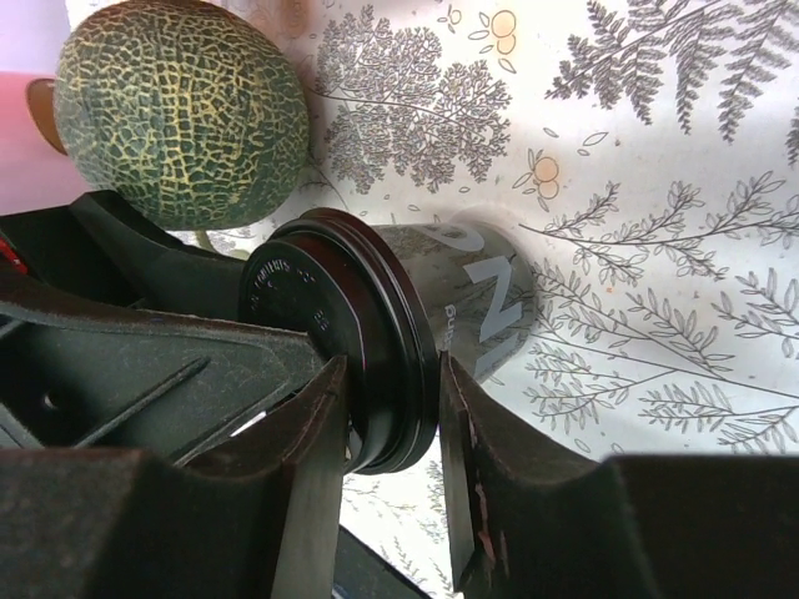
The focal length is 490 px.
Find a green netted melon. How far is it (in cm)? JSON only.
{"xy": [181, 112], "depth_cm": 20.5}
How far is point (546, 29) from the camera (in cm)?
18.2
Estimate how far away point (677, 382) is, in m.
0.179
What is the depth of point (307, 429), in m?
0.089
